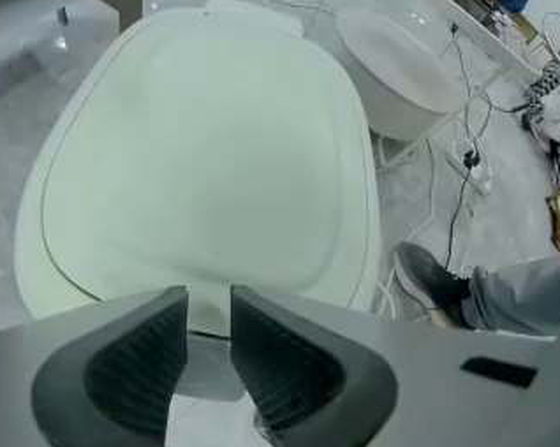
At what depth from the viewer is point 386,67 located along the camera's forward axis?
0.626 metres

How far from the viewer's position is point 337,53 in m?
0.637

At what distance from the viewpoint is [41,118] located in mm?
421

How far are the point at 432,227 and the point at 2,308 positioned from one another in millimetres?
1057

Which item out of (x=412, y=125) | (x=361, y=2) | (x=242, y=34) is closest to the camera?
(x=242, y=34)

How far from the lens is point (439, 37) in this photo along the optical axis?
1.471 m

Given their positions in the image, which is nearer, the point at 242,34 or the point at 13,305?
the point at 242,34

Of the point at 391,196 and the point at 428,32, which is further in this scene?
the point at 428,32

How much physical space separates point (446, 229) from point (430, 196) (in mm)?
111

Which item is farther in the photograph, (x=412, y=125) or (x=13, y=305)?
(x=412, y=125)

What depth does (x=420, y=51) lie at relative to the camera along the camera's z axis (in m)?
0.759

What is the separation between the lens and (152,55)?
5.22 inches

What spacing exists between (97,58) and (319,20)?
0.946m

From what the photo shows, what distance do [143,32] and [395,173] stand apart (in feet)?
2.588

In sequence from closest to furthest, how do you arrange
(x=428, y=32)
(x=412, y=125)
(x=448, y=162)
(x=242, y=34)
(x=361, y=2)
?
(x=242, y=34) < (x=412, y=125) < (x=448, y=162) < (x=361, y=2) < (x=428, y=32)

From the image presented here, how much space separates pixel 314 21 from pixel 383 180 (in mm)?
753

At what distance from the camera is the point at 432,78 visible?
0.708 metres

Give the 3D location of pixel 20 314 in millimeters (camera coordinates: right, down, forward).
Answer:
(-449, 203, 343)

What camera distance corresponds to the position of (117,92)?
4.80 inches

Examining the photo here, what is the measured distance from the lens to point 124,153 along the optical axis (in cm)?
12.7

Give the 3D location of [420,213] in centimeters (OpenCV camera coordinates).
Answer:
(40.9, -1.5, 78.3)

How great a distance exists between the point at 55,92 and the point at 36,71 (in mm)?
118

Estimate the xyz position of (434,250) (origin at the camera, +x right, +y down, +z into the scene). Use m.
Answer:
(0.440, 0.091, 0.767)
